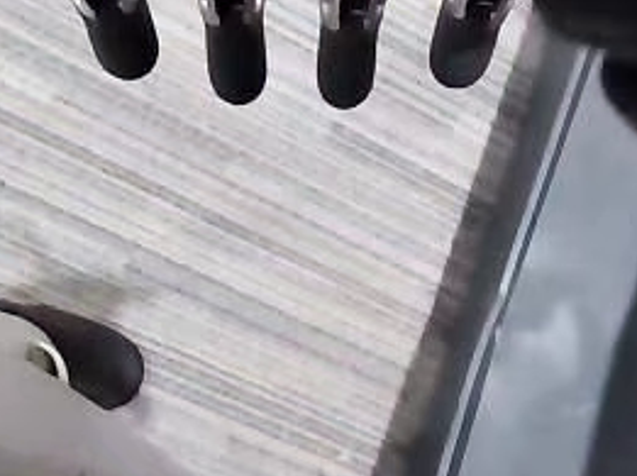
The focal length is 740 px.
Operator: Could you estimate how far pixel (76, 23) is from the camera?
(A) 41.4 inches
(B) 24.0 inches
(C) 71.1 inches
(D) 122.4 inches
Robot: B
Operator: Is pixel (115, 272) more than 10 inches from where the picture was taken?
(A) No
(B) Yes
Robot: B
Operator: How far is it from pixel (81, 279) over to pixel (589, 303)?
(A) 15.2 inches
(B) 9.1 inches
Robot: A
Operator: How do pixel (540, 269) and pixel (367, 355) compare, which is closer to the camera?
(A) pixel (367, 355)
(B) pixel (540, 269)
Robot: B
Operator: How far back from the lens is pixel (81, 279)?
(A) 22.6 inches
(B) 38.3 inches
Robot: A
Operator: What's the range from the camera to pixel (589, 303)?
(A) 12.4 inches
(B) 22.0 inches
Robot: B
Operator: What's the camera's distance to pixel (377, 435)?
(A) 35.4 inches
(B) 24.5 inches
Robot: B
